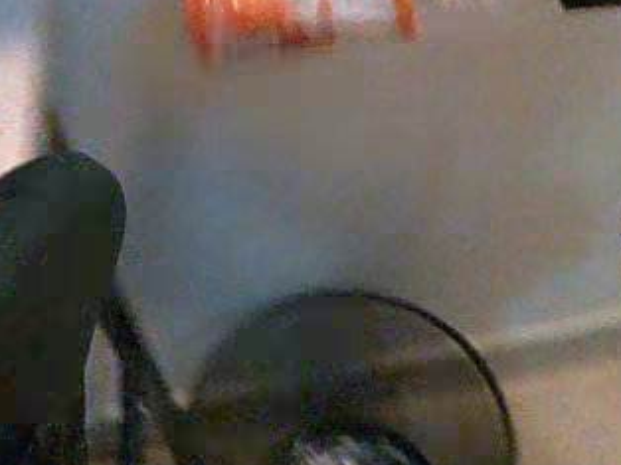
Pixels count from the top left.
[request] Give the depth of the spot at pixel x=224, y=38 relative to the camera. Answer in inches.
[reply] 13.6 in
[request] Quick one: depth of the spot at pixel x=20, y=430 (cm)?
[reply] 7.3 cm
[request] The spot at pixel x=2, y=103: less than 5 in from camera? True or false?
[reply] false
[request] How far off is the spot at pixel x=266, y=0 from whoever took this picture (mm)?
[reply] 331 mm
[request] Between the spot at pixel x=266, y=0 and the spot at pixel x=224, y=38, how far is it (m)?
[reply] 0.028 m
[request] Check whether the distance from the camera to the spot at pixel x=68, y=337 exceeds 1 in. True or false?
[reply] true
